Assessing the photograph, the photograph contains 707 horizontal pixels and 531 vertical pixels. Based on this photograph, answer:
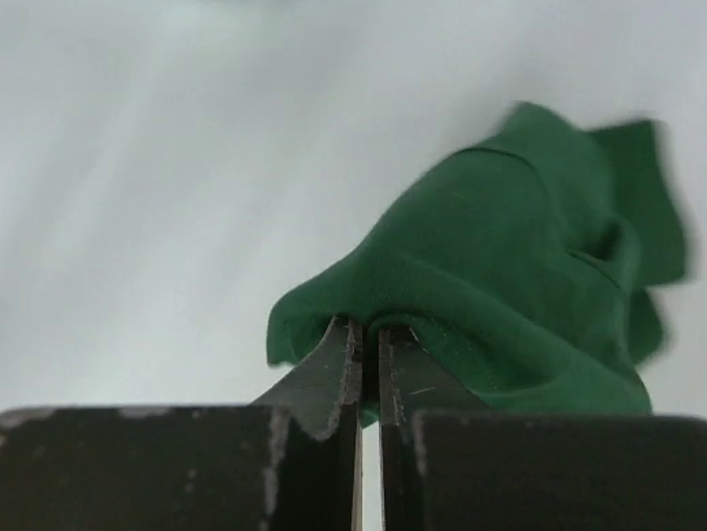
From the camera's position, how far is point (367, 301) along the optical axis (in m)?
0.127

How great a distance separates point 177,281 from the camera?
17.13 inches

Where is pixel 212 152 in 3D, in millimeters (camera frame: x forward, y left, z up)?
(435, 114, 92)

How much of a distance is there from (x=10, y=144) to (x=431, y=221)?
17.39 inches

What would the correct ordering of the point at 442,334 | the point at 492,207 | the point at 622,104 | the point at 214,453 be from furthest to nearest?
the point at 622,104 → the point at 492,207 → the point at 442,334 → the point at 214,453

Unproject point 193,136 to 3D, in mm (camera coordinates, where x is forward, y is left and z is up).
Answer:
(438, 130, 106)

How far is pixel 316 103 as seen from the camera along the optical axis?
1.398ft

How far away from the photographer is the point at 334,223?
420 millimetres

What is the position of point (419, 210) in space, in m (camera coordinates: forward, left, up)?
(0.166, -0.021, 0.017)

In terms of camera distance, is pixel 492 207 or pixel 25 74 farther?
pixel 25 74

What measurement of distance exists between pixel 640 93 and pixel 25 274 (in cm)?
51.5

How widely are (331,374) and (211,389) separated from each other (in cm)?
36.0

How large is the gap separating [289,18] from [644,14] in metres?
0.281

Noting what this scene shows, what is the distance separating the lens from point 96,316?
44.3cm

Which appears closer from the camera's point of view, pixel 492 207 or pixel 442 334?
pixel 442 334

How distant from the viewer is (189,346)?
0.432 meters

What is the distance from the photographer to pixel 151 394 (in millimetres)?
435

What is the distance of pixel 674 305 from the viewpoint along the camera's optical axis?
383 millimetres

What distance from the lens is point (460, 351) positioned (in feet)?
0.438

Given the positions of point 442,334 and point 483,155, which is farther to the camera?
point 483,155

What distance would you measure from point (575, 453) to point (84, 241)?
1.568 ft

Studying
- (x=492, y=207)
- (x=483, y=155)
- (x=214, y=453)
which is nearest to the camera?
(x=214, y=453)

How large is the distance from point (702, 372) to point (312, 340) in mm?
364
